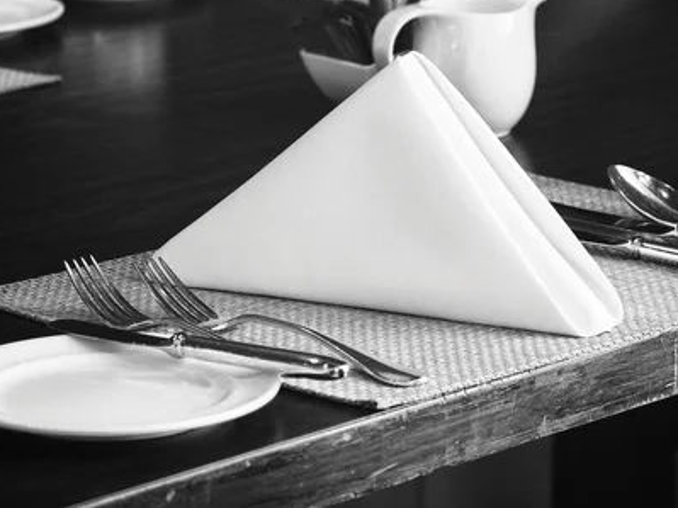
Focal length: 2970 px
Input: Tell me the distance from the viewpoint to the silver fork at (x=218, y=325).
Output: 4.7 ft
